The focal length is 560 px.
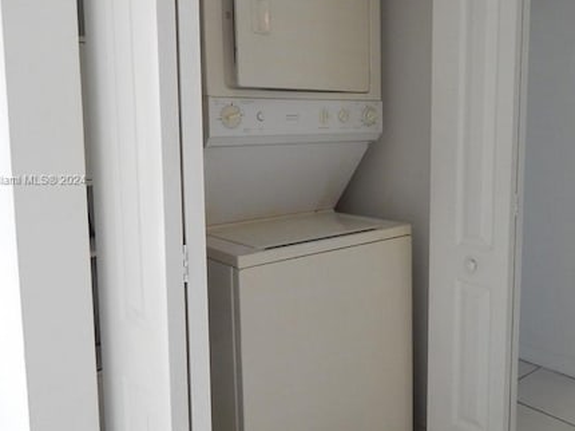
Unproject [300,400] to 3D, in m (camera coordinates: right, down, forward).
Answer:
(0.04, 0.59, 1.85)

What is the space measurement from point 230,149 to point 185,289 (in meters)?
0.81

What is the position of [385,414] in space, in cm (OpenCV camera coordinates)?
(36, 72, 207)

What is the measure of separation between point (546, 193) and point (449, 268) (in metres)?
1.21

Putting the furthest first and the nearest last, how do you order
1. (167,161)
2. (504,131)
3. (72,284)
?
(504,131) > (72,284) > (167,161)

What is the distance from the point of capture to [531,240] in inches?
115

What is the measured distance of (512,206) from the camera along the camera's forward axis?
174 centimetres

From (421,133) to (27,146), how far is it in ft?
4.50

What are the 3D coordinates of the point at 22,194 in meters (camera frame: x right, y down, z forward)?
(-0.54, -0.04, 1.20)

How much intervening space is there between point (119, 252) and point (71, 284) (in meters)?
0.12

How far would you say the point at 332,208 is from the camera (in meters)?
2.37

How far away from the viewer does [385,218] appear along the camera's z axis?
227 centimetres

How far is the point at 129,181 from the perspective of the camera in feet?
3.96

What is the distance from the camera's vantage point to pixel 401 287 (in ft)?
6.73

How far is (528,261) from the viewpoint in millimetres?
2962

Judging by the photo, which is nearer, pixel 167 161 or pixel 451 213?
pixel 167 161

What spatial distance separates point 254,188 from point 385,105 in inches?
24.9

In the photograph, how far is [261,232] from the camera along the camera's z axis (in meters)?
1.97

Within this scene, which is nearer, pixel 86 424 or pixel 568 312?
pixel 86 424

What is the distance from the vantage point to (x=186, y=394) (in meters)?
1.14

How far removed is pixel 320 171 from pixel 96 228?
0.95 m

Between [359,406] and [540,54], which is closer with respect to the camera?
[359,406]

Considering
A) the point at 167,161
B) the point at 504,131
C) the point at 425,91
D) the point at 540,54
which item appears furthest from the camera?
the point at 540,54
